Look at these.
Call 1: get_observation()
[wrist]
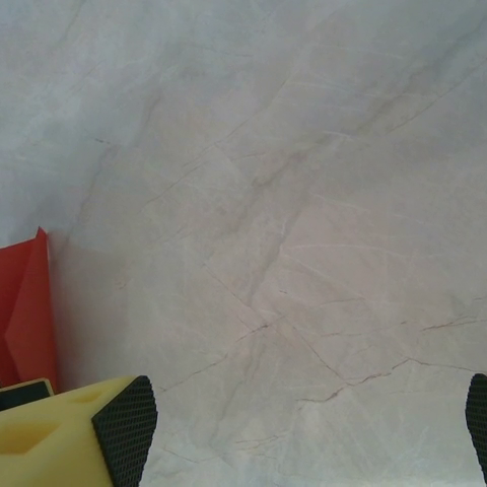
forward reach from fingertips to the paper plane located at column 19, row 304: 183 mm
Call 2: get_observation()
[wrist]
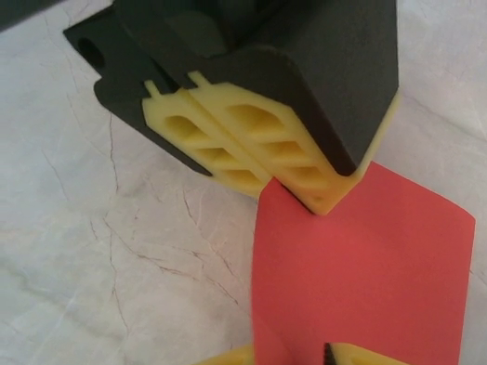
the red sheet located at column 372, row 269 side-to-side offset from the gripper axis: right by 28 mm
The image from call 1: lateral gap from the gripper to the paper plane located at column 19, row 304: left by 221 mm
